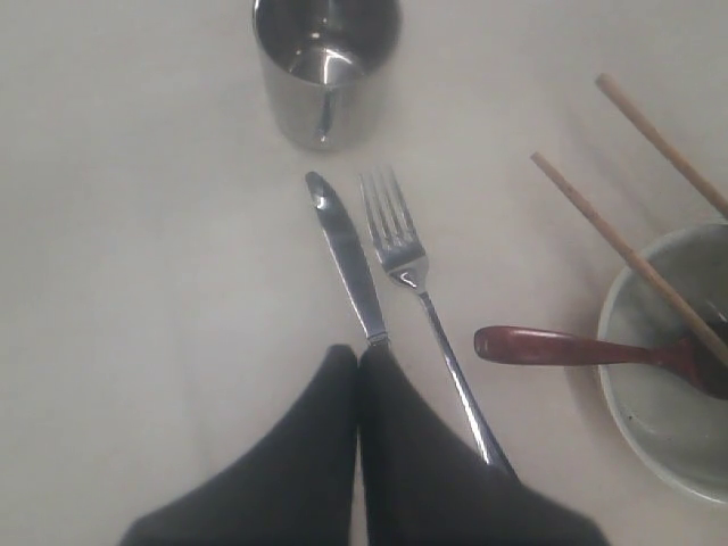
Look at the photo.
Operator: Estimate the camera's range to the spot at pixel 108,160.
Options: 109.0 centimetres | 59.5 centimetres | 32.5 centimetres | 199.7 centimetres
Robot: 32.5 centimetres
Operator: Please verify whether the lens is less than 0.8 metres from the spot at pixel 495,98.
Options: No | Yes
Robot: Yes
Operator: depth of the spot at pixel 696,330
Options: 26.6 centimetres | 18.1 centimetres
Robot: 26.6 centimetres
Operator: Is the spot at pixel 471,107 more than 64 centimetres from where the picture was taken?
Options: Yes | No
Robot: No
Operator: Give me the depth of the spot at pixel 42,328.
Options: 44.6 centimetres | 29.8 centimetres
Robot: 29.8 centimetres
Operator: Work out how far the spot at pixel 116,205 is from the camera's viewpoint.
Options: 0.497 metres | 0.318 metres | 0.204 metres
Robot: 0.318 metres
